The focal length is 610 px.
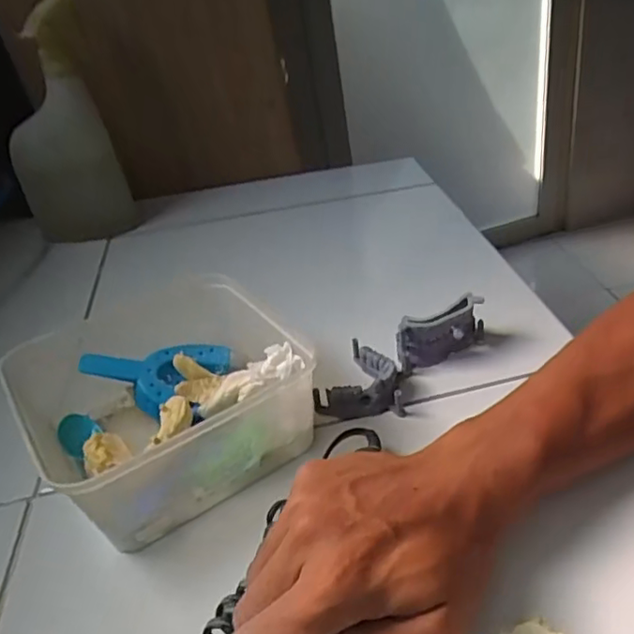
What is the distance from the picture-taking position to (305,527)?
0.881 feet

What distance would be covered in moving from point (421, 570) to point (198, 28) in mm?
677

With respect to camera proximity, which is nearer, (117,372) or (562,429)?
(562,429)

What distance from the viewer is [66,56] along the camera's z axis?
68.4 centimetres

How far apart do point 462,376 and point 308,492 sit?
0.652 ft

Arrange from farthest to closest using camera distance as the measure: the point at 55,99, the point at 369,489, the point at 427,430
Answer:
the point at 55,99 > the point at 427,430 > the point at 369,489

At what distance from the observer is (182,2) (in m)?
0.72

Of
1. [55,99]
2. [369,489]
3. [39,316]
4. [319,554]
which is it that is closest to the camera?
[319,554]

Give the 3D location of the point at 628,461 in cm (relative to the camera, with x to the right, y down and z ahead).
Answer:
(18.3, 8.5, 32.8)

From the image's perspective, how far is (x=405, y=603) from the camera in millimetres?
248

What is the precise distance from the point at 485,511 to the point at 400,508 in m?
0.05

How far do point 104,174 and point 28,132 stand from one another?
7.8cm

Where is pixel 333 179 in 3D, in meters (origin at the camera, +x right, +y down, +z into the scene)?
(0.027, -0.176, 0.799)

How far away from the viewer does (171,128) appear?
2.689 ft

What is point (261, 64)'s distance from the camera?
77.1 cm

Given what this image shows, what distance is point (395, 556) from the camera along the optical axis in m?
0.26

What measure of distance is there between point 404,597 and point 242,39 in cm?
67.4

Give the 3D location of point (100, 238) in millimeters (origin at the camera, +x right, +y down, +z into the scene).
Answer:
(-241, -88, 754)

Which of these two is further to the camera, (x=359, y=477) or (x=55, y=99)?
(x=55, y=99)

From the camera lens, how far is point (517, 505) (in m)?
0.30

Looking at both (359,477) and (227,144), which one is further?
(227,144)

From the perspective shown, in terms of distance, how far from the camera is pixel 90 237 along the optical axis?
0.76 meters

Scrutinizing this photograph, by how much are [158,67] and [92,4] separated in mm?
87
